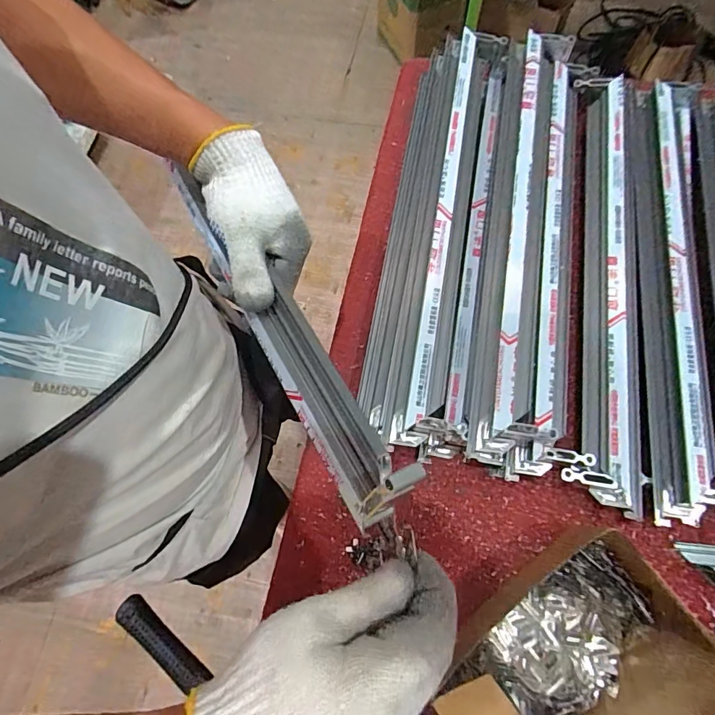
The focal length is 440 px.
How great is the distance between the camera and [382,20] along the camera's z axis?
7.783ft

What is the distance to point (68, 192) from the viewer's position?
0.684 feet

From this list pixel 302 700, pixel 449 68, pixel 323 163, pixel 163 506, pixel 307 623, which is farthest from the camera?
pixel 323 163

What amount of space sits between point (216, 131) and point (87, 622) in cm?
132.8

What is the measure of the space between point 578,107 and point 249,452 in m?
0.596

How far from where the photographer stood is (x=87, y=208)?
0.726ft

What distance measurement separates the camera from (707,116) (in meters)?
0.536

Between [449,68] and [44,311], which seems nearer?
[44,311]

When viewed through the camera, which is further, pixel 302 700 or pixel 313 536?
pixel 313 536

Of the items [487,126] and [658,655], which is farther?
[487,126]

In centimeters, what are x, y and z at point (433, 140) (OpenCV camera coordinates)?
(9.4, -27.0, 55.1)

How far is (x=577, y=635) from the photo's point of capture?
0.392 meters

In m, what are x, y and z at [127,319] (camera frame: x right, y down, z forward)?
(-0.130, -0.021, 0.249)

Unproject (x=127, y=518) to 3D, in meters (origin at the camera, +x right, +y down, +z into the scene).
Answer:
(-0.160, 0.112, 0.308)

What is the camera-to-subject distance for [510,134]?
53.1 centimetres

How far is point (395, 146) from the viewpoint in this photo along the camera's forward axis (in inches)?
23.52

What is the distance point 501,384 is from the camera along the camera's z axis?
1.347ft

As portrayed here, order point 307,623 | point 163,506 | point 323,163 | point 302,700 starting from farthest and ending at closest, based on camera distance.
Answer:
1. point 323,163
2. point 163,506
3. point 307,623
4. point 302,700

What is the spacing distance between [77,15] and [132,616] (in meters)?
0.503

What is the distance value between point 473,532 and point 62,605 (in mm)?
1244

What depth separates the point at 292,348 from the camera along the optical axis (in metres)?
0.328

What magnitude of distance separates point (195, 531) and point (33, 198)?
30.5 cm
